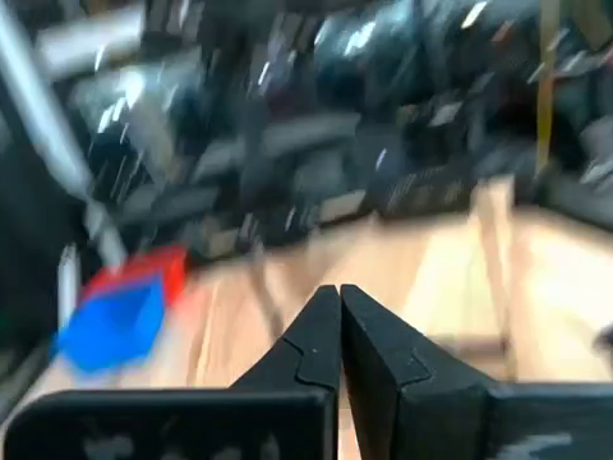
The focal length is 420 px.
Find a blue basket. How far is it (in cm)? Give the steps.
Location: (107, 336)
Edge pixels: (59, 348), (163, 311)
Apparent size = √((163 - 59)² + (348 - 311)²) = 110 px
True size ≈ 13.9 cm
Distance from the camera = focal length × true size / apparent size = 420 × 13.9 / 110 = 53.1 cm
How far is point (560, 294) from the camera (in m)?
0.413
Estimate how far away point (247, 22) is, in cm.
43.4
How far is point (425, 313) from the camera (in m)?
0.368
